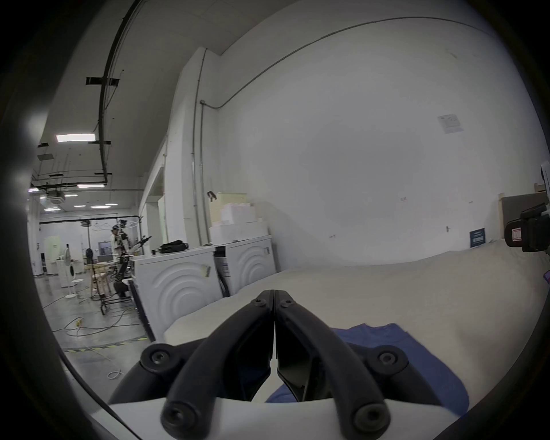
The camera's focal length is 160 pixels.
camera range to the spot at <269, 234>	5.9ft.
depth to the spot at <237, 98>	6.9ft.
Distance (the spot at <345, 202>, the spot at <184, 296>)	4.5ft.
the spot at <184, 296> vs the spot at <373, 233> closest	The spot at <184, 296>.
